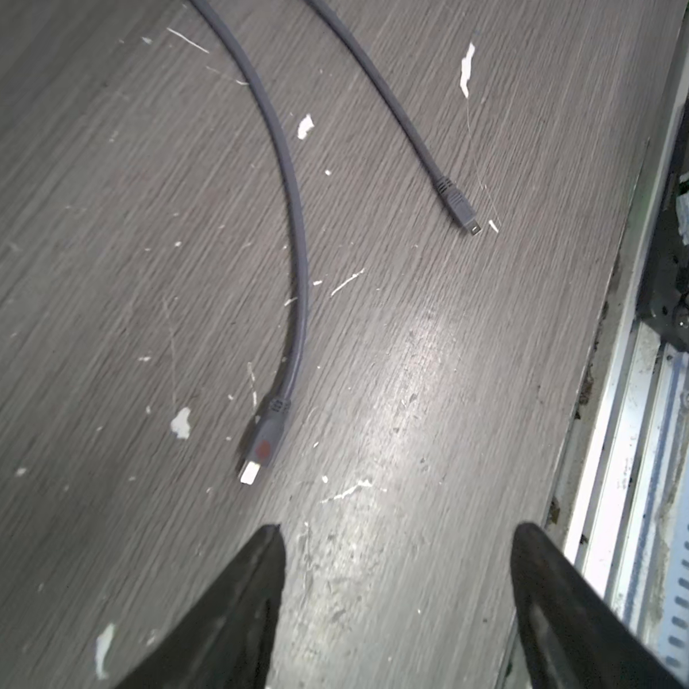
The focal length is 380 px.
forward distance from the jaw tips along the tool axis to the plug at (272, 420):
6.5 centimetres
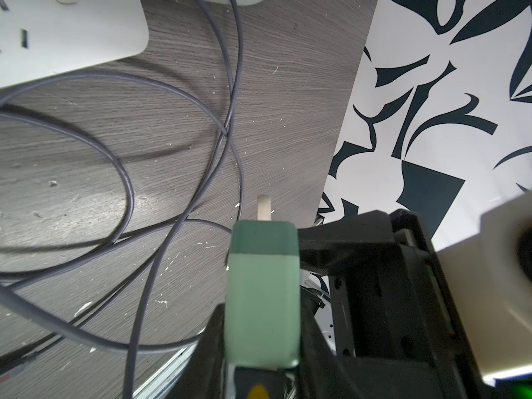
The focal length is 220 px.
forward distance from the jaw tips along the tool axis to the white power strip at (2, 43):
5.9 centimetres
